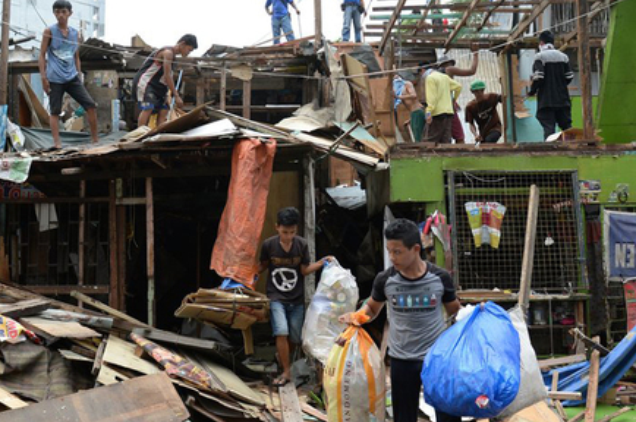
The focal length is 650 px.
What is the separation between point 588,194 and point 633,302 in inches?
62.3

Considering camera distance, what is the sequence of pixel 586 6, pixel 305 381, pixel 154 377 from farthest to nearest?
pixel 586 6 > pixel 305 381 > pixel 154 377

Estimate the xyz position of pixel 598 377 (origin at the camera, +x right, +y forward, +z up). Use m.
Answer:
(2.91, 6.70, -1.73)

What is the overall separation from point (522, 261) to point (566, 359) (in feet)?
4.98

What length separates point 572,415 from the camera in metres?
6.77

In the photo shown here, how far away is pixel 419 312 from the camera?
4.42 m

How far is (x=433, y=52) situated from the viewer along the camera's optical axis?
15.0m

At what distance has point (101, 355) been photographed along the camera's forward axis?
21.0ft

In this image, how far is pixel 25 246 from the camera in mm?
9719

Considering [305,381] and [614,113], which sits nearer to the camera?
[305,381]

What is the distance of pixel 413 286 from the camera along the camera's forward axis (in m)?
4.43

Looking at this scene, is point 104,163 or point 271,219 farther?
point 271,219

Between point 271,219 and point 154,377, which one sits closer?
point 154,377

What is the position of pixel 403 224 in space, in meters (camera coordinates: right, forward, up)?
(0.57, 4.34, -0.09)

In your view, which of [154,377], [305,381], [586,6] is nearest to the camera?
[154,377]

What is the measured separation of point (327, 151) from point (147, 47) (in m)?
5.43

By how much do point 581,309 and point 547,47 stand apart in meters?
4.07

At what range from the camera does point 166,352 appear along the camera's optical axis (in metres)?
6.79

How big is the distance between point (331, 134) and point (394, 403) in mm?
6453

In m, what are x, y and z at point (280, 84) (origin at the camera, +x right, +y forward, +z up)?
(-0.72, 12.63, 2.46)

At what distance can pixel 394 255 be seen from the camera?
4.32 meters

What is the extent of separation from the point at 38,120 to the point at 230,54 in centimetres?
378

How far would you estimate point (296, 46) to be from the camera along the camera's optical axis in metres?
11.7
